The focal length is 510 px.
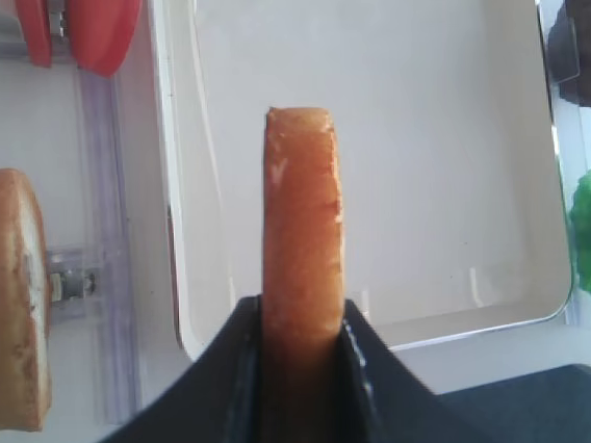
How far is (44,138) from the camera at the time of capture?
24.6 cm

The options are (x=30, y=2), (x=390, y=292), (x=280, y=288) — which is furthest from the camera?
(x=390, y=292)

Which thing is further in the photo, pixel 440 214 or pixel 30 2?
pixel 440 214

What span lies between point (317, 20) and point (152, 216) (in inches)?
6.00

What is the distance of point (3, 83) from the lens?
242mm

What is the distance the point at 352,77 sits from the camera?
0.308 meters

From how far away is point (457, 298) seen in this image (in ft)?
1.051

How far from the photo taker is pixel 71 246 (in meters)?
0.246

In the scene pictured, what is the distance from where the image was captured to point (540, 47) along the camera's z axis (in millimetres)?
331

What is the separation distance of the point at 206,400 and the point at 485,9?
0.348 m

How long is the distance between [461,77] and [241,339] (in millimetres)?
291

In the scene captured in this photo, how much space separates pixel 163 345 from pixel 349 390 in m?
0.189

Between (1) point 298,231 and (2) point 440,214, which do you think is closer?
(1) point 298,231

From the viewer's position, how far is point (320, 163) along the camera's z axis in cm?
9.5

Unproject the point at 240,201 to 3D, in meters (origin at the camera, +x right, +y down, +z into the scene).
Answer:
(-0.030, -0.011, 0.279)

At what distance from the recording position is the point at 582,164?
1.138ft

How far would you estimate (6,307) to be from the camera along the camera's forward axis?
0.147 m

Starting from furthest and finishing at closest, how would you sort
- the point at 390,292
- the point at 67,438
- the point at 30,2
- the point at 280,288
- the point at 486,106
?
the point at 486,106 → the point at 390,292 → the point at 67,438 → the point at 30,2 → the point at 280,288

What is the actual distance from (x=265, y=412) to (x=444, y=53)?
0.297 metres

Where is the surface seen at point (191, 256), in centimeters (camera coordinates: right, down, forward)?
(-5.4, 1.8, 26.7)

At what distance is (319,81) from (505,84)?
136 millimetres

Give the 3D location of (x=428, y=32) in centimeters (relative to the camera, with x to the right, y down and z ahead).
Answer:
(8.6, -12.3, 32.8)

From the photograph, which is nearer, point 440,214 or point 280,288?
point 280,288
